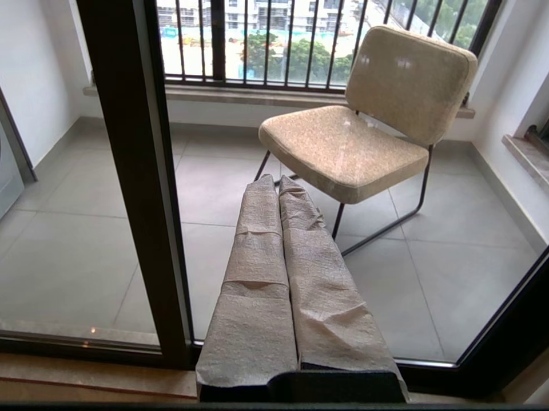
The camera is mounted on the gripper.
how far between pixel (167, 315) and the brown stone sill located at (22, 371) 0.56 meters
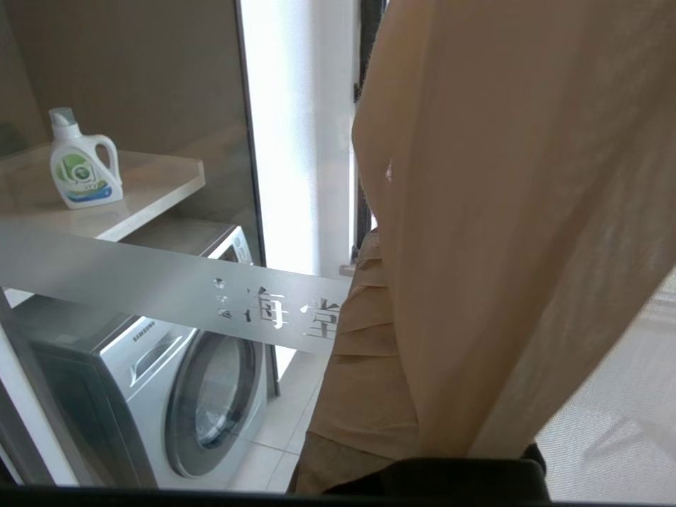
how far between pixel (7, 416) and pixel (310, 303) 0.53 meters
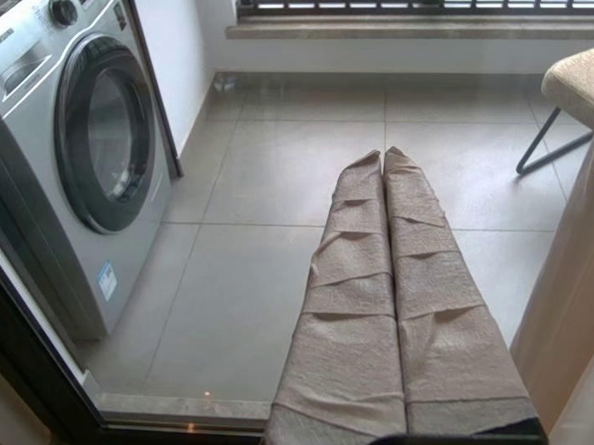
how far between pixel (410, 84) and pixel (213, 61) 0.74 meters
